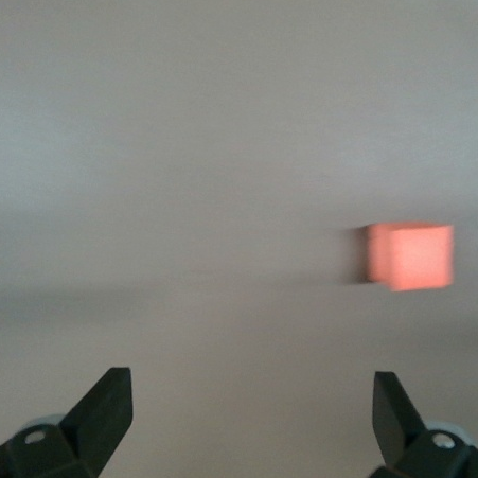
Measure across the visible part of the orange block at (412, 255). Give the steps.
True span ~ 8.9 cm
Endpoints: (369, 255), (452, 255)
Apparent span = 452 - 369 = 83 px
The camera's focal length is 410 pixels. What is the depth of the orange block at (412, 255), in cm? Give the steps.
Distance = focal length * true span / apparent span = 410 * 8.9 / 83 = 44.0 cm
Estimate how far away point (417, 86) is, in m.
0.45
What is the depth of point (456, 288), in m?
0.48
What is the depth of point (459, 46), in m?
0.45
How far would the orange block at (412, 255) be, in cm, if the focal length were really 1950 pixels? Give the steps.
Distance = focal length * true span / apparent span = 1950 * 8.9 / 83 = 209.1 cm
